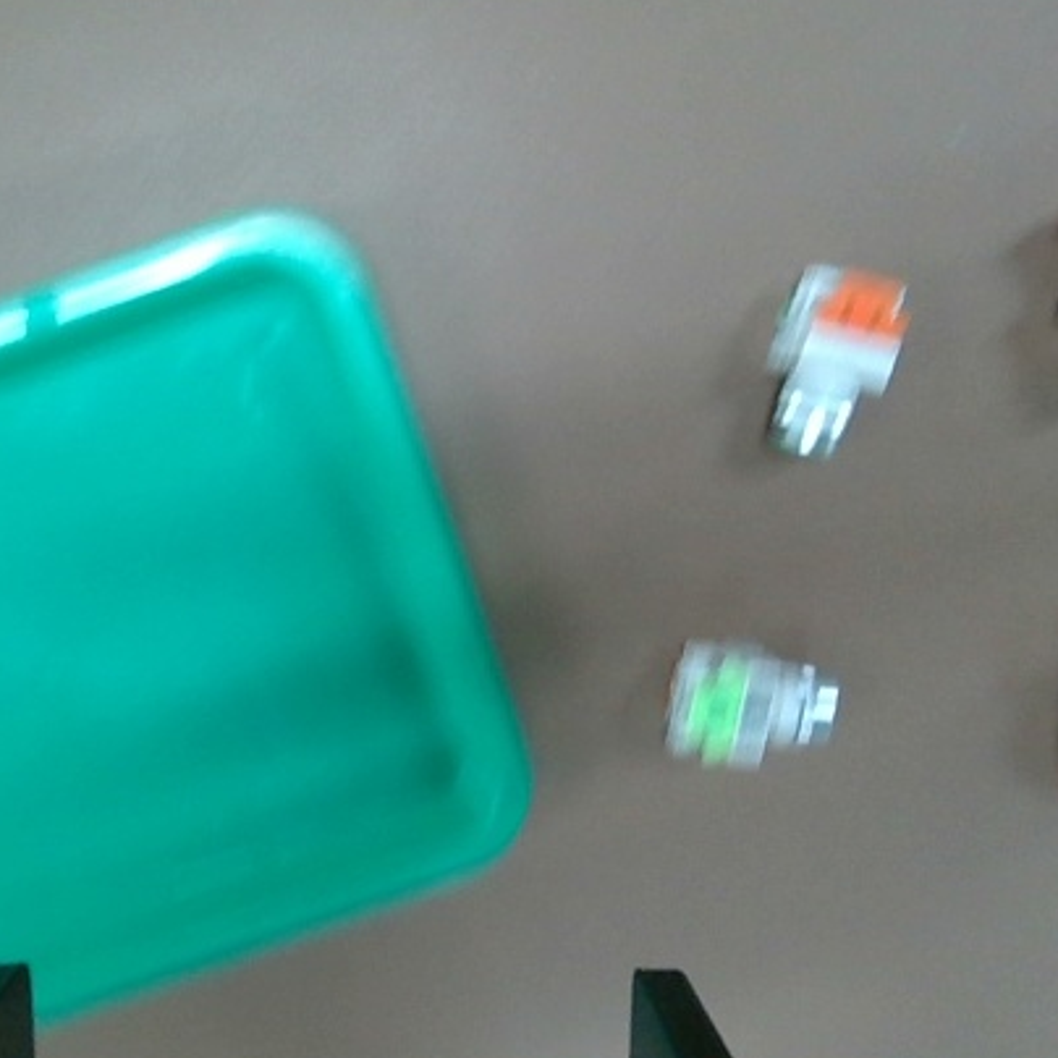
Tell me the width of the lime-green button at (745,708) in the real world. [inches] Number only.
Answer:
2.0
Say the depth of the lime-green button at (745,708). [inches] Number only.
Answer:
16.5
Distance from the green tray at (27,676) to the lime-green button at (745,708) (inches)? Number only.
Answer:
11.6
